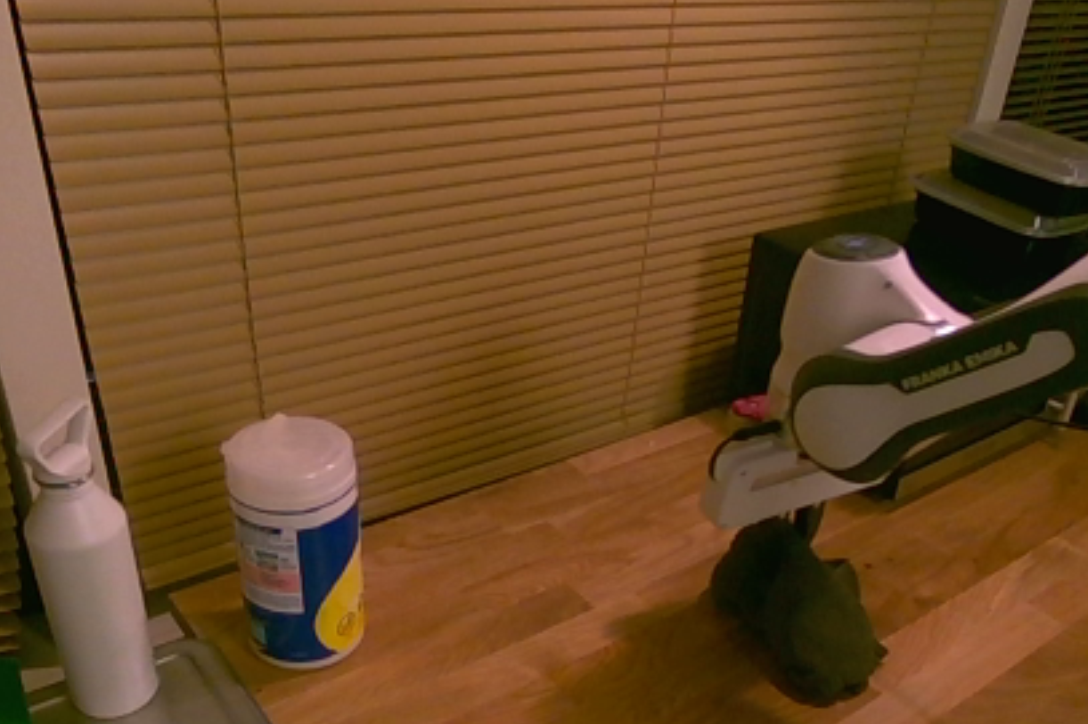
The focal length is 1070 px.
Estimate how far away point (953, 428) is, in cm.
69.7
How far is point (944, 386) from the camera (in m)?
0.686
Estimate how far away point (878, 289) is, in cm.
80.2
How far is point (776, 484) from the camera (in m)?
0.929
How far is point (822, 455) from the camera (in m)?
0.761
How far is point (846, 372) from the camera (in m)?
0.734
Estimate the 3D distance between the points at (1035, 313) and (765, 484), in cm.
32.5
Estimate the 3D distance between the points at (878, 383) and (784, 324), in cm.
16.1
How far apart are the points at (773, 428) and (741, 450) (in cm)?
3.3
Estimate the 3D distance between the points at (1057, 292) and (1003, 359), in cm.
4.8
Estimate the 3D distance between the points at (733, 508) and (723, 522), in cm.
1.5
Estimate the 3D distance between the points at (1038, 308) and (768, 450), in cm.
30.3
